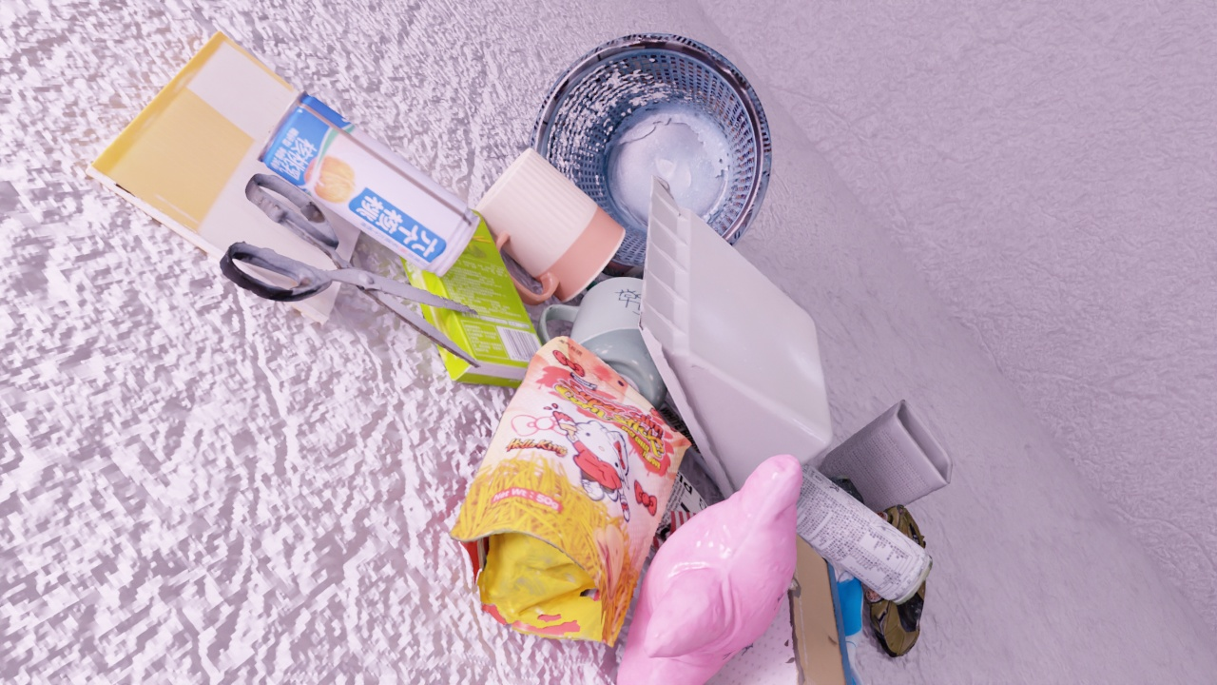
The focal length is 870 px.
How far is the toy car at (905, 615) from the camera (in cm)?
85.6
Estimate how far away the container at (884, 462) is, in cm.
95.7
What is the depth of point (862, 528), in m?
0.77
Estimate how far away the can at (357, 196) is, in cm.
56.0
